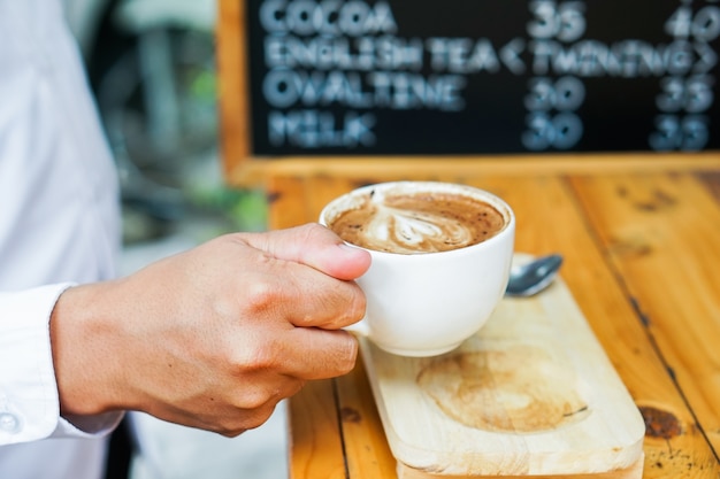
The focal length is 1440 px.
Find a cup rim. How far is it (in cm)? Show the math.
Pixel: (422, 187)
Endpoints: (323, 208), (514, 215)
Size in pixels = √((514 - 323)² + (215 - 208)²) = 191 px
True size ≈ 9.5 cm
Distance = focal length × true size / size in pixels = 1440 × 9.5 / 191 = 71.6 cm
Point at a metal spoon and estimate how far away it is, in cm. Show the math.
Pixel: (533, 276)
Endpoints: (505, 293), (561, 259)
Size in pixels = √((561 - 505)² + (293 - 259)²) = 66 px
True size ≈ 3.6 cm
Distance = focal length × true size / size in pixels = 1440 × 3.6 / 66 = 78.5 cm
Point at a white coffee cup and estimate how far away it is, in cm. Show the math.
Pixel: (430, 280)
Endpoints: (370, 338), (506, 205)
Size in pixels = √((506 - 370)² + (338 - 205)²) = 190 px
True size ≈ 8.9 cm
Distance = focal length × true size / size in pixels = 1440 × 8.9 / 190 = 67.5 cm
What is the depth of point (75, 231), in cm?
85.5
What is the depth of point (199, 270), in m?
0.666
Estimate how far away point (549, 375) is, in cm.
71.0
